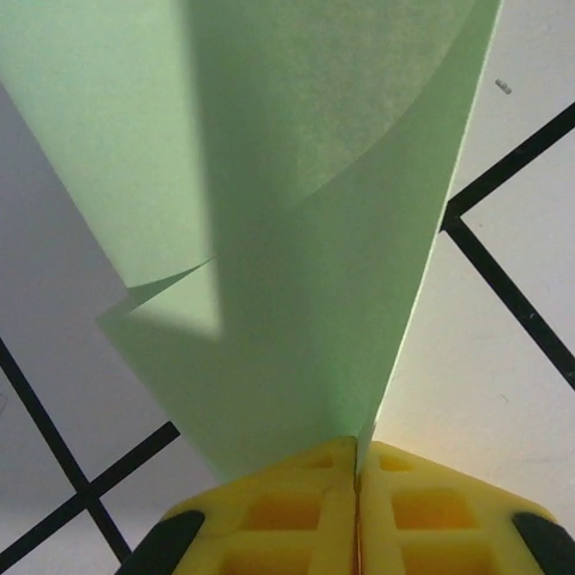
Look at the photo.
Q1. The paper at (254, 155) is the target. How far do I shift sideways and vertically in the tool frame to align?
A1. Shift 0.9 inches left and 2.1 inches up.

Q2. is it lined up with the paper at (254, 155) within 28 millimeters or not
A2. no

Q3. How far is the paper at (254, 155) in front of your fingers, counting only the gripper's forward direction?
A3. That'd be 1.3 inches.

